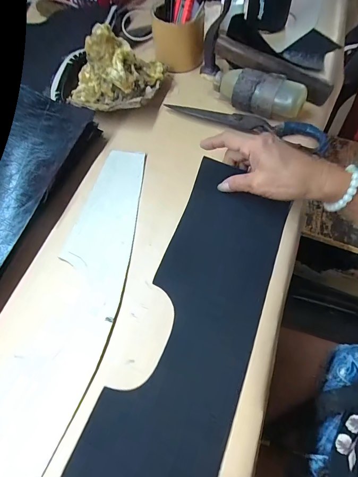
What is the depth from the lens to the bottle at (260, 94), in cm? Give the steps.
Edges: (213, 79), (303, 105)
True size across the view ≈ 12.9 cm
Size in pixels = √((303 - 213)² + (105 - 79)²) = 94 px
Focal length ≈ 310 px
Depth = focal length × true size / size in pixels = 310 × 12.9 / 94 = 42.5 cm
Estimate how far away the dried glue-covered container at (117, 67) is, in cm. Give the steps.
Edges: (86, 38), (157, 90)
True size across the view ≈ 12.4 cm
Size in pixels = √((157 - 86)² + (90 - 38)²) = 88 px
Depth = focal length × true size / size in pixels = 310 × 12.4 / 88 = 43.7 cm
